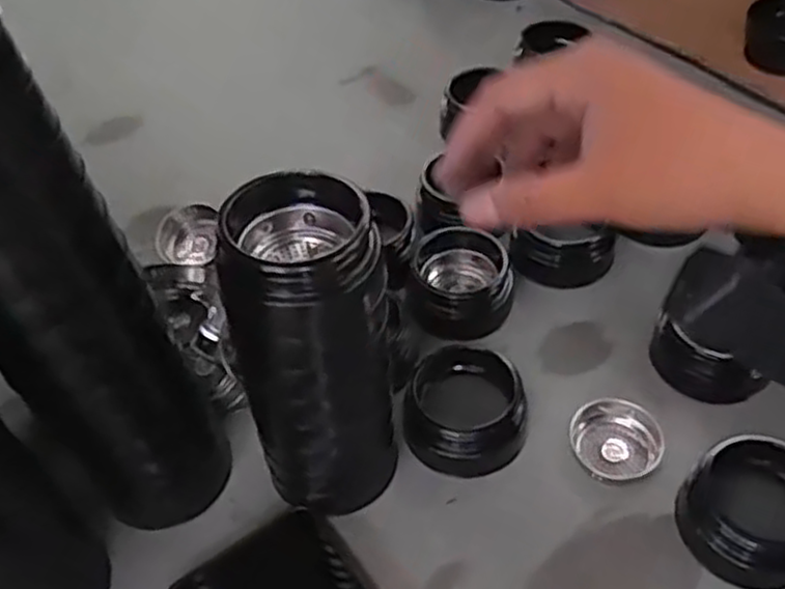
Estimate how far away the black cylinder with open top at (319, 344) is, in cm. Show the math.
Endpoints: (293, 171), (317, 511)
Actual size: about 15.0 cm
Size in the image = sqrt((317 - 293)^2 + (511 - 171)^2) = 341 px
Focal length: about 790 px
Distance from the camera = focal length * actual size / size in the image = 790 * 15.0 / 341 = 34.8 cm
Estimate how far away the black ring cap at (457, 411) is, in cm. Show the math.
Endpoints: (463, 344), (463, 477)
Actual size: about 7.0 cm
Size in the image = 477 - 344 = 133 px
Distance from the camera = focal length * actual size / size in the image = 790 * 7.0 / 133 = 41.6 cm
